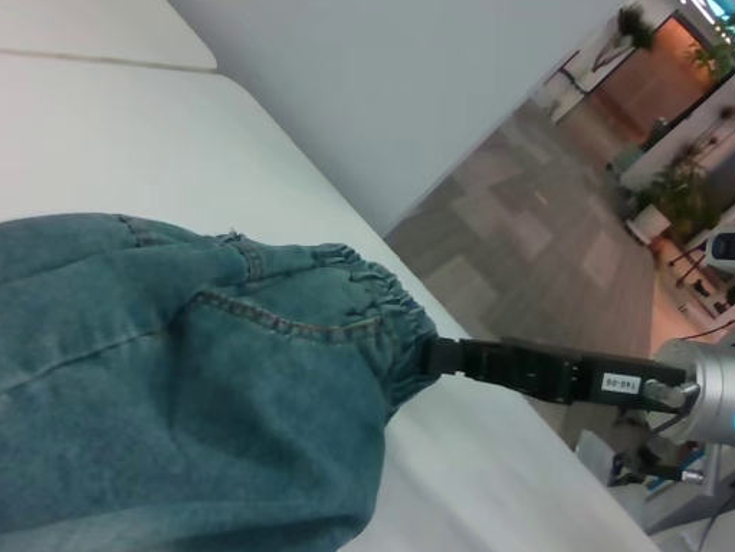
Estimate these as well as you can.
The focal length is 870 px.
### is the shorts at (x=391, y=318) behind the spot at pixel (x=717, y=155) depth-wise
no

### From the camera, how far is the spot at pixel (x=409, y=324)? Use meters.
approx. 0.460 meters

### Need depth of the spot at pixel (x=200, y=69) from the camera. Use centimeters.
approx. 71.6 centimeters

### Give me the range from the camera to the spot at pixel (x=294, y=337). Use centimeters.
approx. 41.1 centimeters

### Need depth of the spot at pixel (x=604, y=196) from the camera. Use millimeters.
approx. 6412 millimeters

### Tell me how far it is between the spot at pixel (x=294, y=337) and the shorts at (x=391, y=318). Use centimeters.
approx. 6.4 centimeters

